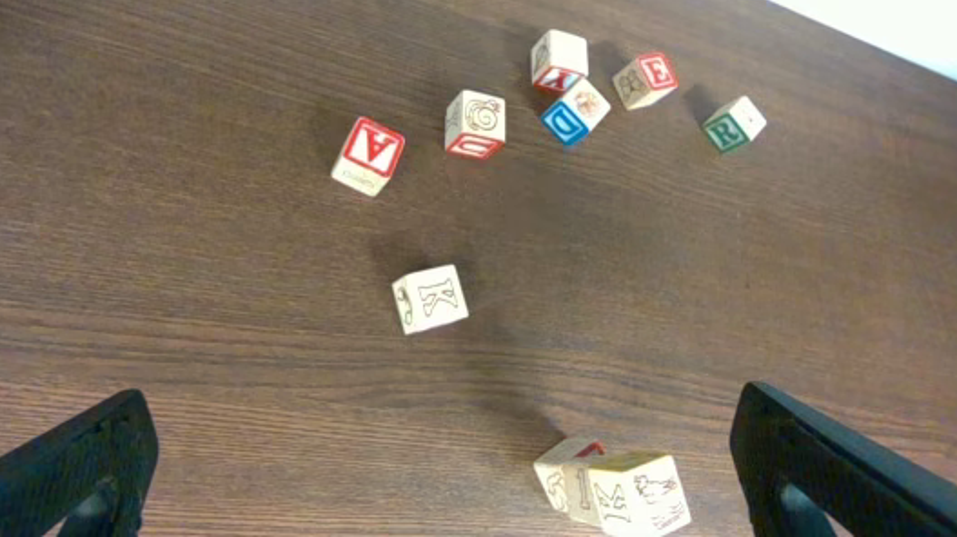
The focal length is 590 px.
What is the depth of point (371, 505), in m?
0.30
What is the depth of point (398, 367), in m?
0.33
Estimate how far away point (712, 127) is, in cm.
48.7
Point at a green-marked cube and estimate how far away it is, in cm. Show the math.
Pixel: (734, 126)
Endpoints: (712, 142), (756, 108)
Size in the image = sqrt((756 - 712)**2 + (142 - 108)**2) = 56 px
True size ~ 4.3 cm
Depth = focal length * true size / size in the image = 590 * 4.3 / 56 = 45.3 cm
